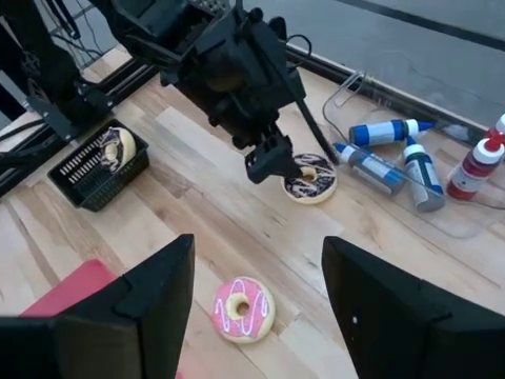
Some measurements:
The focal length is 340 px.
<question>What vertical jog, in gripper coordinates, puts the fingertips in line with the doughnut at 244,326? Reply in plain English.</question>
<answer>Move the gripper 247 mm down.</answer>
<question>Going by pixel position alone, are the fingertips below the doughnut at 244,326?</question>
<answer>No.</answer>
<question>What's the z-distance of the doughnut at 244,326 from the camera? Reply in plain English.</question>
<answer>419 mm.</answer>
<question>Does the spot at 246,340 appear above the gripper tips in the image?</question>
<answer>No.</answer>
